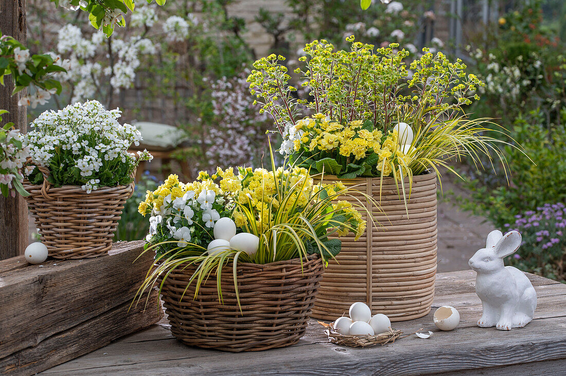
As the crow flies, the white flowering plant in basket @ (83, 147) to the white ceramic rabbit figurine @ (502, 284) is 3.2 ft.
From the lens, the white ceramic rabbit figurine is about 6.0 ft away.
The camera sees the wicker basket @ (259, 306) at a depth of 5.6 ft.
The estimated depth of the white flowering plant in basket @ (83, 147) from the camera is 5.8 ft.
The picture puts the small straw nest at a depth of 5.8 ft.
